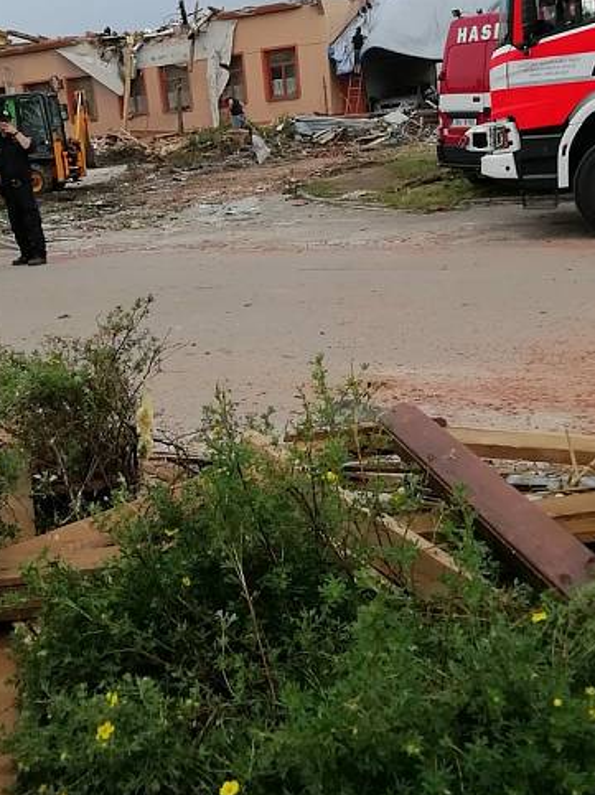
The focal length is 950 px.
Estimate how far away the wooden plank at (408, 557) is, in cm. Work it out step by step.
Opposite edges: (367, 524), (460, 584)
Physical size ≈ 29.8 cm
Size in the image = sqrt((460 - 367)^2 + (584 - 524)^2) = 111 px
Distance = focal length * physical size / size in the image = 950 * 29.8 / 111 = 255.0 cm
